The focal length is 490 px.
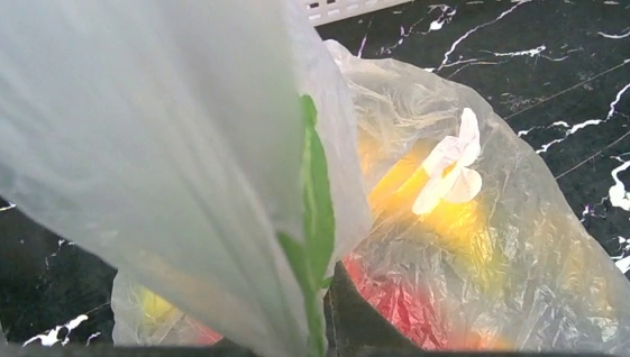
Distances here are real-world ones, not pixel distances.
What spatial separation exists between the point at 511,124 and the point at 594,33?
2.85 inches

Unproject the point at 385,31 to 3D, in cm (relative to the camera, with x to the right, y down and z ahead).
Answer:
(4.1, -8.4, 28.2)

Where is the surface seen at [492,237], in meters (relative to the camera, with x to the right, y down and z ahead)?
(0.080, 0.026, 0.216)

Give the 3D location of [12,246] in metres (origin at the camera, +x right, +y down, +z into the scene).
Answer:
(-0.166, 0.038, 0.268)

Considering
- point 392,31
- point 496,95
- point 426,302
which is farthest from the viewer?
point 392,31

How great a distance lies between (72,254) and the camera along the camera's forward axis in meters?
0.262

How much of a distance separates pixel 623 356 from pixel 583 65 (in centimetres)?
14.9

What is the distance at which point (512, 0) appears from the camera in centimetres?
27.9

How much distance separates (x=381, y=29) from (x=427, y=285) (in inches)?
5.97

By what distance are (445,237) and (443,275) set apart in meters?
0.017

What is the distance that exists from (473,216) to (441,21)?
123 millimetres

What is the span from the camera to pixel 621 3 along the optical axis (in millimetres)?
270

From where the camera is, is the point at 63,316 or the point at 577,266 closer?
the point at 577,266

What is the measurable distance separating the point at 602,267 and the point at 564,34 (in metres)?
0.130

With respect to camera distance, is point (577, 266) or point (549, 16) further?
point (549, 16)

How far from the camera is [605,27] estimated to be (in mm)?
266

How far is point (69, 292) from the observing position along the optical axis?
254mm

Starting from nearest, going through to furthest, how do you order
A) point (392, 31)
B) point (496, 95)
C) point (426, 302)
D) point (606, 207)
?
point (426, 302) < point (606, 207) < point (496, 95) < point (392, 31)

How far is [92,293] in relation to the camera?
0.253m

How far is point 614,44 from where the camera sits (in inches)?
10.33

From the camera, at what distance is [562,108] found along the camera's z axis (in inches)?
10.01

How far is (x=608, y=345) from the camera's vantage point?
208mm

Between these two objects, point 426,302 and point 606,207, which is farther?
point 606,207
